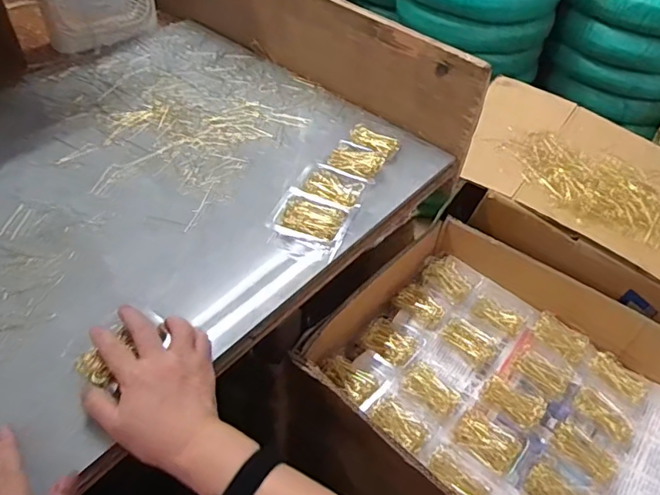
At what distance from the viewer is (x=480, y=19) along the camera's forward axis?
137.2 cm

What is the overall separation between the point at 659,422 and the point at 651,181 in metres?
0.463

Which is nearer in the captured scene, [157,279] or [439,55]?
[157,279]

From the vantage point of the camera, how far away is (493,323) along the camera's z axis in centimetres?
73.3

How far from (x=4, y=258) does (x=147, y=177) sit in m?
0.199

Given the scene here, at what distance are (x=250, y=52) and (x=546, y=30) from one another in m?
0.929

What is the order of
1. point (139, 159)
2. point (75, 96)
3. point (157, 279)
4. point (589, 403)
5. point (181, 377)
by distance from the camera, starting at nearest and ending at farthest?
point (181, 377), point (157, 279), point (589, 403), point (139, 159), point (75, 96)

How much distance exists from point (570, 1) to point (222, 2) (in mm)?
984

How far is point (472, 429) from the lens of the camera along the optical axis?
0.619m

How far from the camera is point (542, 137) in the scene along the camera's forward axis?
3.142 feet

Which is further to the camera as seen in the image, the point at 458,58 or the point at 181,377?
the point at 458,58

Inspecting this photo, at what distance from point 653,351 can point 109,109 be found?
84.6 cm

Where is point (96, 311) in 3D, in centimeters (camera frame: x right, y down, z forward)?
(-23.9, 6.6, 53.2)

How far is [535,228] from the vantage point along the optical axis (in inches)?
32.01

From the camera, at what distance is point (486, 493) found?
0.552m

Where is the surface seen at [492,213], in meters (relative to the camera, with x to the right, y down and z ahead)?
(0.261, -0.054, 0.833)

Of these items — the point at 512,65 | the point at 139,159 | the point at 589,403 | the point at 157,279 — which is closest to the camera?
the point at 157,279

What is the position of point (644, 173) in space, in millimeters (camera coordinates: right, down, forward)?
(566, -134, 933)

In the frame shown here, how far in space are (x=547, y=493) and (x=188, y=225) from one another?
0.511 m

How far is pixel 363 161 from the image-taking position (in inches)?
28.40

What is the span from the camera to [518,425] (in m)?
0.613

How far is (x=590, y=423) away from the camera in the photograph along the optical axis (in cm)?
63.5
